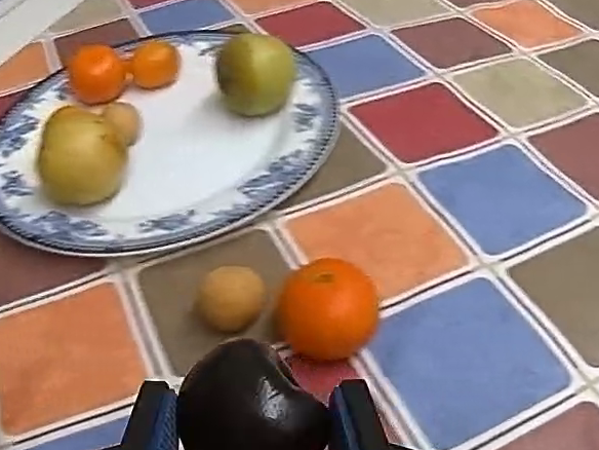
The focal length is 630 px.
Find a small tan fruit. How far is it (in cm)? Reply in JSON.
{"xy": [229, 294], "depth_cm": 25.3}
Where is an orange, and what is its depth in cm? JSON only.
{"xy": [325, 303], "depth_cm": 23.3}
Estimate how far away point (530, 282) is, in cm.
26.3
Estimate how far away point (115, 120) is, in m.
0.355
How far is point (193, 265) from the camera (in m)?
0.295
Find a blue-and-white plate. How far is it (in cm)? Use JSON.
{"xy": [205, 169], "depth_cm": 34.2}
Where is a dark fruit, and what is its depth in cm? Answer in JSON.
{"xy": [251, 428], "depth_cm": 10.4}
